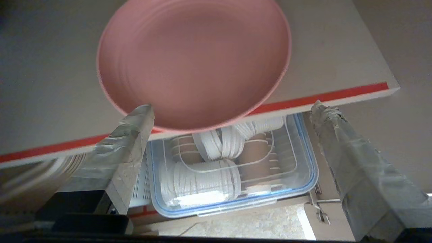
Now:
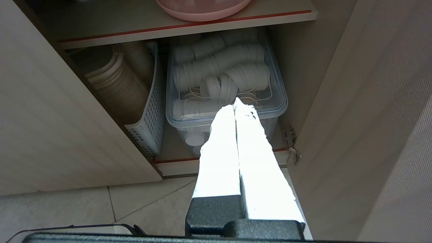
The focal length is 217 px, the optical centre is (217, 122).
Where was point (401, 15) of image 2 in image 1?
out of view
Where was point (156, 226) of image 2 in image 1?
out of view
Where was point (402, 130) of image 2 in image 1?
out of view
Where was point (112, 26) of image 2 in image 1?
[31, 127]
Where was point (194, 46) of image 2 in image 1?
hidden
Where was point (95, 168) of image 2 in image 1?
out of view
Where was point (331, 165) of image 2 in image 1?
out of view
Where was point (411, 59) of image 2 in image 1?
out of view
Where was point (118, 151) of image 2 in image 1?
out of view
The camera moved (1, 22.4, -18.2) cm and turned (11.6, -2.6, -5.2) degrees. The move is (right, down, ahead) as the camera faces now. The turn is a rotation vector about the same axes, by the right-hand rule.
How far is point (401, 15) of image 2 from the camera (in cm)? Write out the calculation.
Match in image 1: out of view, so can't triangulate
Depth: about 21.8 cm
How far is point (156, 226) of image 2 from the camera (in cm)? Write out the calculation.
Match in image 1: out of view, so can't triangulate
Depth: about 68.8 cm
